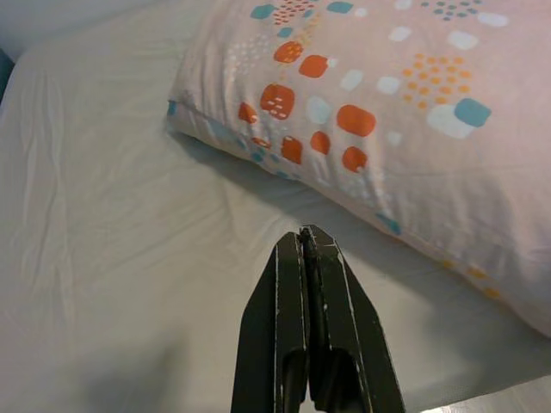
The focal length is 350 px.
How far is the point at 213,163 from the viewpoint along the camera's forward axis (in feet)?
1.67

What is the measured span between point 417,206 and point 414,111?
81 millimetres

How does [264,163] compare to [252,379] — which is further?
[264,163]

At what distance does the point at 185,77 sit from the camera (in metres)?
0.47

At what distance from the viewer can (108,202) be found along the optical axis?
507mm

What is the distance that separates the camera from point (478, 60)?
0.29 m

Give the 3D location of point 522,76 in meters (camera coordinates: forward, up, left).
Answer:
(0.280, 0.105, -0.197)

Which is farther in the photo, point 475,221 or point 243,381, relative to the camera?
point 475,221

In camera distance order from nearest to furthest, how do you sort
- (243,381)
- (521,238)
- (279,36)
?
(243,381), (521,238), (279,36)

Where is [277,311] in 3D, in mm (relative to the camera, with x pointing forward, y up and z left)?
(73, -22, 0)

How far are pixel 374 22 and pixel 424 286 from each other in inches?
10.71

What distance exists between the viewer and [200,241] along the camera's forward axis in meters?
0.45

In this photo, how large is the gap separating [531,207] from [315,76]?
21.8 centimetres

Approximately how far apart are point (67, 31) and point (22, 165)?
420mm

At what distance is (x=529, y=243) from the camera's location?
0.836 ft

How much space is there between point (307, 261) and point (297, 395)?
32 mm

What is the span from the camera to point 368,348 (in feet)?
0.22

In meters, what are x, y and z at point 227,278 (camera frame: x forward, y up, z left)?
(0.413, -0.085, 0.059)

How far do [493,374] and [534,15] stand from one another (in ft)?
1.07

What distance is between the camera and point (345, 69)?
0.33m

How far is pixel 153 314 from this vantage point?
40.8cm

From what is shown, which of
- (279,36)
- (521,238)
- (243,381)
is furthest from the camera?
(279,36)

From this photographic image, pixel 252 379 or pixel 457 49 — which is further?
pixel 457 49
